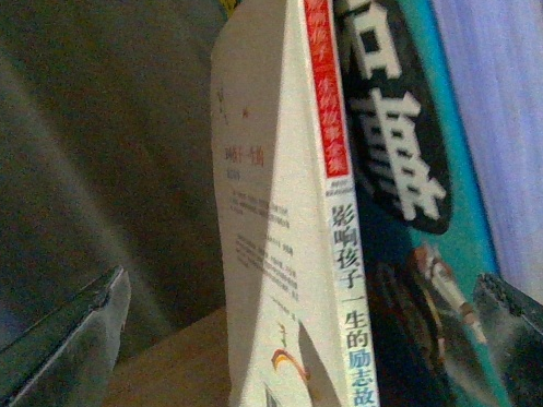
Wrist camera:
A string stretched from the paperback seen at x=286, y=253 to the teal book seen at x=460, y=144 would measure 0.071 m.
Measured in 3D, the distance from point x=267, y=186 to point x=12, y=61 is 0.368 m.
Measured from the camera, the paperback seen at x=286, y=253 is 0.150 m away.
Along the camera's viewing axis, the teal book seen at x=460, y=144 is 0.097 m out.
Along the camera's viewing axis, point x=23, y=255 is 0.430 m out.
